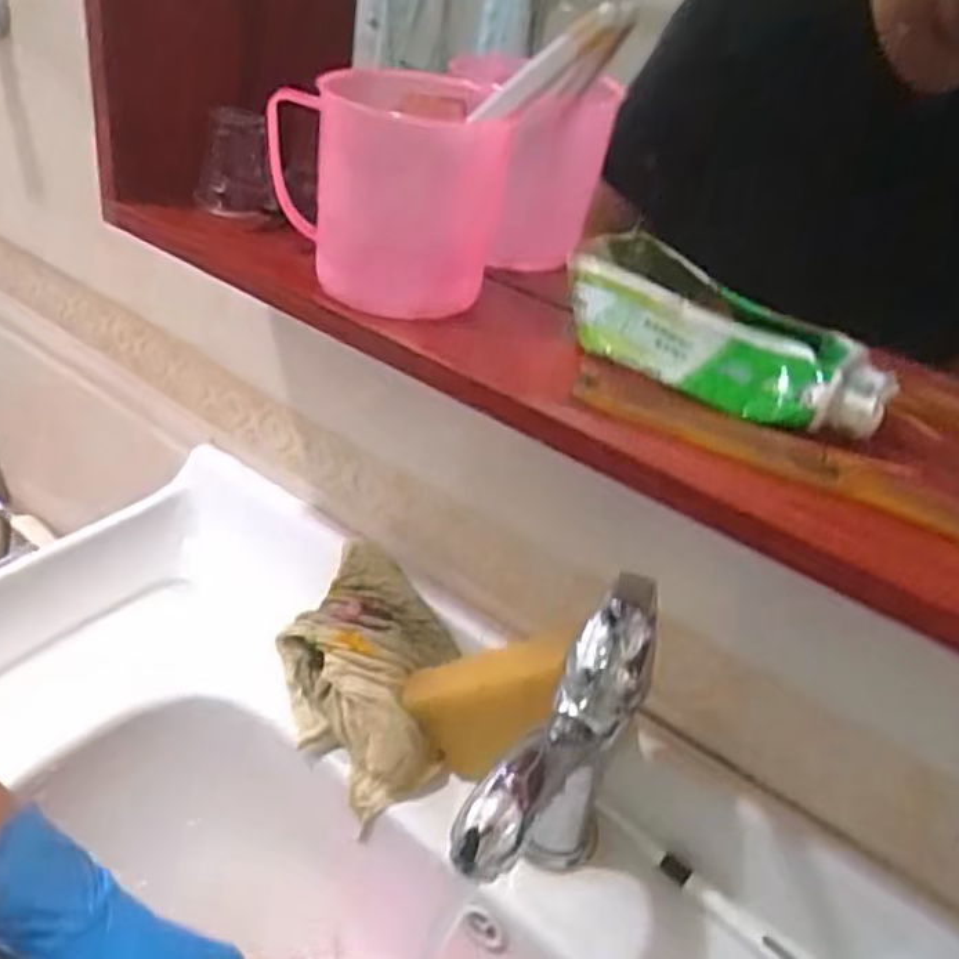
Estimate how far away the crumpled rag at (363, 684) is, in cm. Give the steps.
Edge pixels: (314, 606), (441, 786)
True size ≈ 15.1 cm
Size in pixels = √((441 − 314)² + (786 − 606)²) = 220 px
Focal length ≈ 850 px
Distance = focal length × true size ÷ size in pixels = 850 × 15.1 ÷ 220 = 58.3 cm
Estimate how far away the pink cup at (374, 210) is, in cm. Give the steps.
Edge pixels: (391, 69), (391, 319)
True size ≈ 12.2 cm
Size in pixels = 319 − 69 = 250 px
Distance = focal length × true size ÷ size in pixels = 850 × 12.2 ÷ 250 = 41.5 cm
